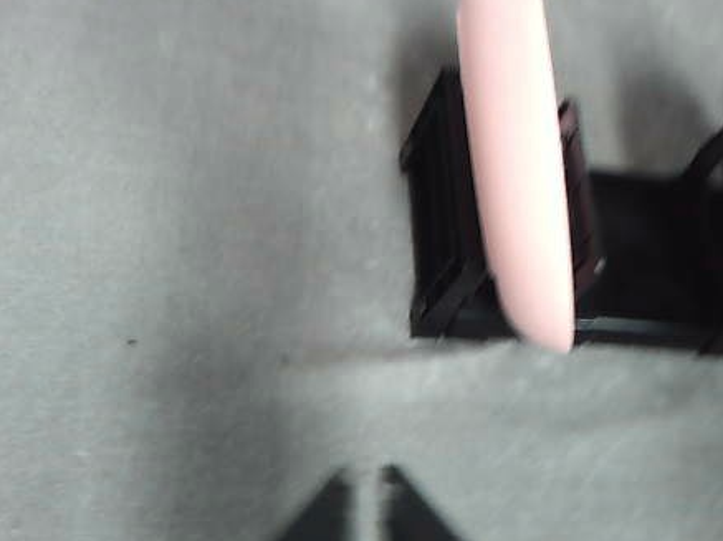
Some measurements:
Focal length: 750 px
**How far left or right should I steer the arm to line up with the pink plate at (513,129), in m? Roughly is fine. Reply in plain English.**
It comes to 0.05 metres right.

